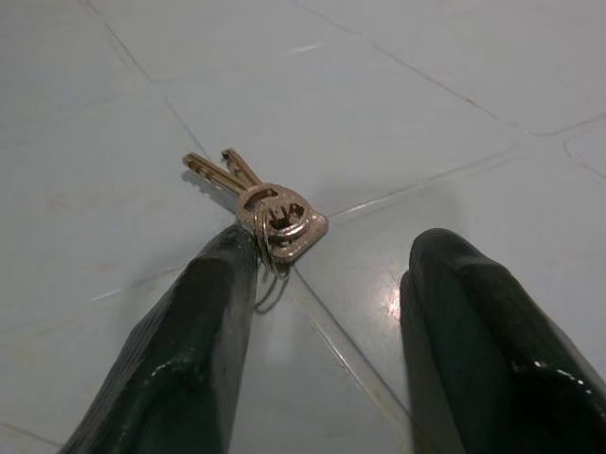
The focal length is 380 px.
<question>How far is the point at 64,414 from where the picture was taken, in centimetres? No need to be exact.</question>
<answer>8</answer>
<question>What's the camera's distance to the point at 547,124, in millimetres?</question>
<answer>155</answer>
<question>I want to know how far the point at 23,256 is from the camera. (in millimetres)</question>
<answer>114</answer>
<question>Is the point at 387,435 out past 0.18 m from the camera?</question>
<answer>no</answer>
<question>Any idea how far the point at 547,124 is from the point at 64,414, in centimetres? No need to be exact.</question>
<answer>19</answer>
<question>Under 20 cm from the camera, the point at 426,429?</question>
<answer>yes</answer>
